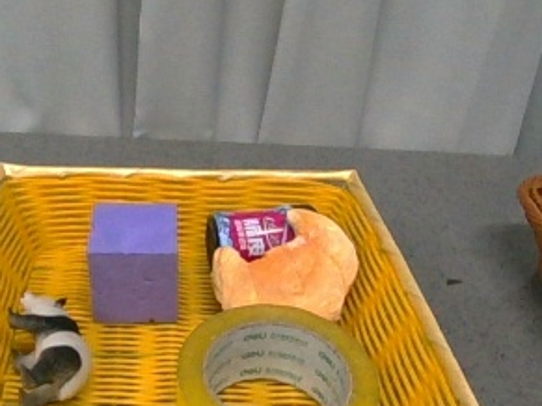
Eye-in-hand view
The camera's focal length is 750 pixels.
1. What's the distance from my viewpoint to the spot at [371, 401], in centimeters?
38.9
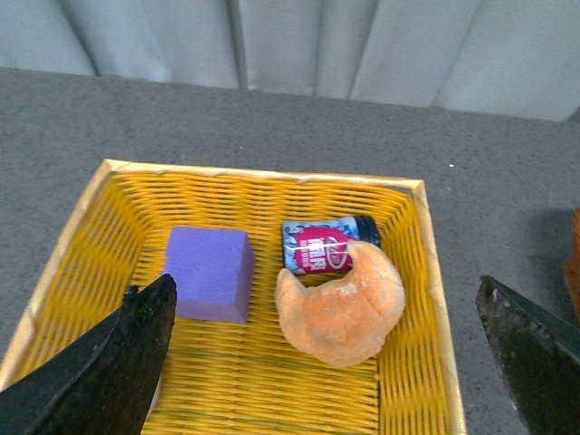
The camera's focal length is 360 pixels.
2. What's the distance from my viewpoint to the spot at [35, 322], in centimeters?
23.7
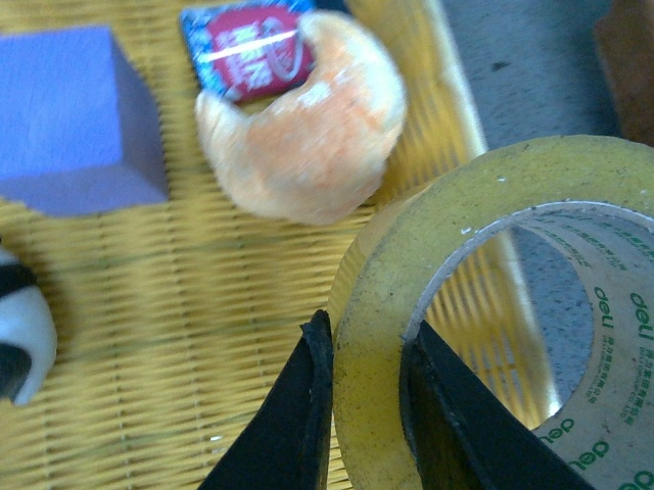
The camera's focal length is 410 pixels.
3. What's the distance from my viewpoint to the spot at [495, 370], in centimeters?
17.9
